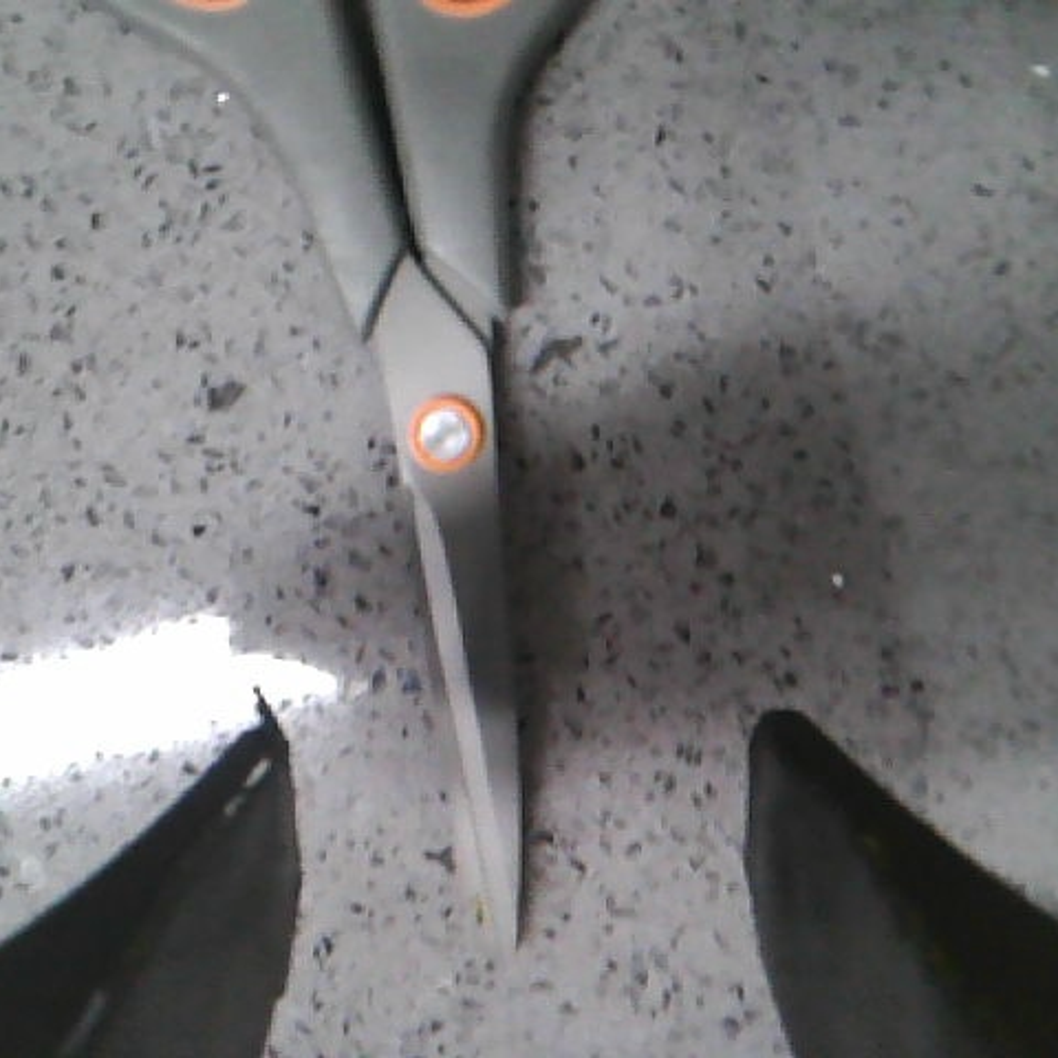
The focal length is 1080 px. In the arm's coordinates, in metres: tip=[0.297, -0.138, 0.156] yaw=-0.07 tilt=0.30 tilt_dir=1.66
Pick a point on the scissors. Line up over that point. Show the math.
Scissors: at (382, 100)
Going straight down, the gripper lands at: (537, 693)
Error right in the image ≈ -0.019 m
Error up in the image ≈ 0.086 m
Image right, in the arm's axes = (cos(yaw), sin(yaw)) = (cos(-0.07), sin(-0.07)) = (0.998, -0.070)
Image up, in the arm's axes = (-sin(yaw), cos(yaw)) = (0.070, 0.998)
Move = error right × image right + error up × image up = -0.019 × (0.998, -0.070) + 0.086 × (0.070, 0.998) = (-0.013, 0.087) m
Goal = tip + move = (0.297, -0.138) + (-0.013, 0.087) = (0.284, -0.051) m
Distance to move = √((-0.013)² + 0.087²) = 0.088 m
Lined up to begin with (within 0.02 m)? 0.088 ≥ 0.02, so no
